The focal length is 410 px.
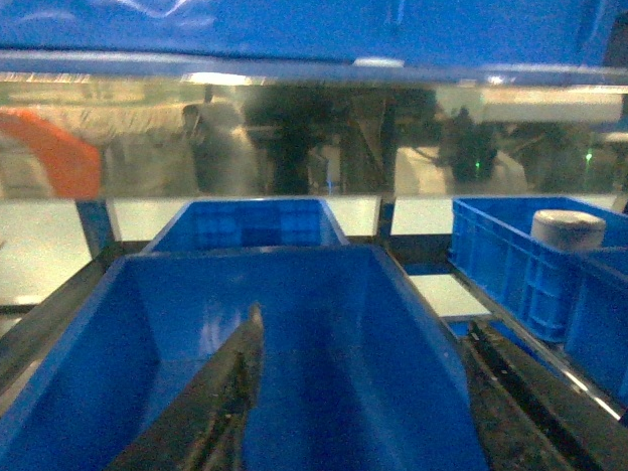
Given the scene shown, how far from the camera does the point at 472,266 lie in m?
0.934

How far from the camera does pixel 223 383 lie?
74 mm

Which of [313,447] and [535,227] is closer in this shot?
[313,447]

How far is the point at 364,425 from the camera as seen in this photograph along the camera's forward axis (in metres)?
0.493

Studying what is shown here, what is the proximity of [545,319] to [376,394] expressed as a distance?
349 millimetres

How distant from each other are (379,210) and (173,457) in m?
0.933

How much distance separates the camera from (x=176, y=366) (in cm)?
59.2

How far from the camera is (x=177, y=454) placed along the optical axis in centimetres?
6.1

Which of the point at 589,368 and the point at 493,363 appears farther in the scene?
the point at 589,368

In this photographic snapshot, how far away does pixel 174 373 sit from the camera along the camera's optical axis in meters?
0.579

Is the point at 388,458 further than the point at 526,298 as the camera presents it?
No

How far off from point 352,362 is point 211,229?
1.758 feet

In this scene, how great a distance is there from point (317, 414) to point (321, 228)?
0.515 metres

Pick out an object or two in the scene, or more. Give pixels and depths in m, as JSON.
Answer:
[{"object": "grey-white cylinder", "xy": [567, 229], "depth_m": 0.857}]

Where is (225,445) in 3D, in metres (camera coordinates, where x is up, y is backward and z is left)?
(-0.040, -0.077, 0.017)

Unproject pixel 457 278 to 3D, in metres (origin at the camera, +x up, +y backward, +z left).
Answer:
(-0.108, -1.015, -0.362)

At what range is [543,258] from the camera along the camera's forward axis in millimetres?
672

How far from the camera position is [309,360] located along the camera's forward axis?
1.974ft
